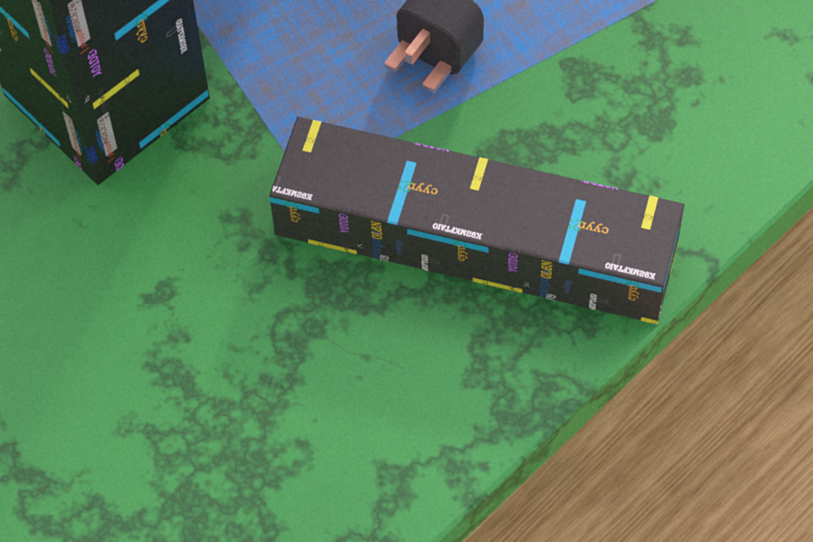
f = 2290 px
(1) How far away does the charger at (437,36) sit from the point where this was shot?
(1) 65.6 cm (2) 108.9 cm (3) 180.8 cm (4) 300.1 cm
Solution: 2
(2) Check whether the surface at (645,374) lies at a greater depth than the surface at (128,26).
(1) No (2) Yes
Solution: 2
(3) Depth of the box at (476,219) from the viewer?
(1) 47.2 cm (2) 21.7 cm (3) 9.9 cm (4) 102.9 cm
Solution: 4
(4) I want to know how far the surface at (192,14) is from the charger at (437,36).
(1) 12.1 cm (2) 7.4 cm
Solution: 1
(5) Tell me how far into the scene the surface at (192,14) sits, measured from the camera.
(1) 104.5 cm (2) 52.0 cm
Solution: 1
(6) How far back from the lens is the surface at (417,14)?
(1) 245.3 cm (2) 72.2 cm (3) 163.2 cm (4) 108.6 cm
Solution: 4
(7) Report the depth value at the surface at (432,196).
(1) 48.3 cm (2) 103.5 cm
Solution: 2
